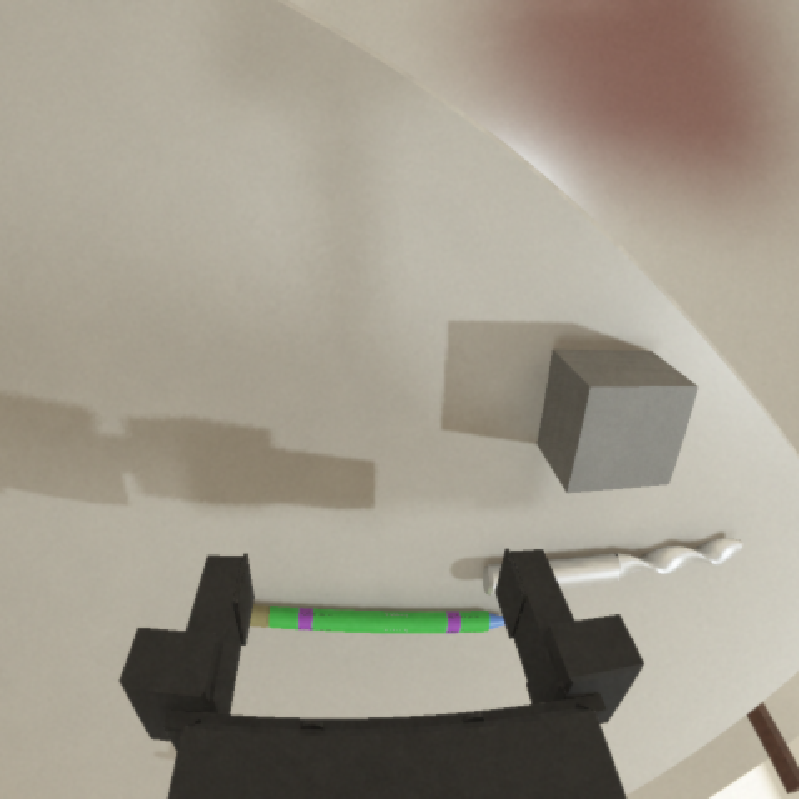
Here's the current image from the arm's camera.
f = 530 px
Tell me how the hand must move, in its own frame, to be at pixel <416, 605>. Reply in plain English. In gripper coordinates, the offset from the fingertips to pixel <416, 605> is 2.1 cm to the right, 5.6 cm down and 3.8 cm forward.
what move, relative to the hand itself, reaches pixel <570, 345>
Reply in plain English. Relative to the jaws and in their own frame, pixel <570, 345> is 6.4 cm to the right, 6.0 cm up and 3.8 cm forward.
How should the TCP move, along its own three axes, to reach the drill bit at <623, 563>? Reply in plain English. Expressed in the hand's own frame, the displacement to the drill bit at <623, 563> is 10.8 cm to the right, 3.4 cm down and 3.0 cm forward.
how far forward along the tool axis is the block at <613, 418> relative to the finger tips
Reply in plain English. The block at <613, 418> lies ahead of the gripper tips, along the gripper axis, by 0.8 cm.
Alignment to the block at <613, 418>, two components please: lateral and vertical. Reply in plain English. To center the block at <613, 418> on the tool axis, the gripper moves 6.8 cm to the right and 4.8 cm up.
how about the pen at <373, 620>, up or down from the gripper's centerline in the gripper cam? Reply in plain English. Per the wrist feed, pointing the jaws at the pen at <373, 620> needs a move down.
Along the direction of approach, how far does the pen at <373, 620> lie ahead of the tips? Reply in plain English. The forward offset of the pen at <373, 620> from the gripper's fingertips along the gripper's axis is 3.1 cm.
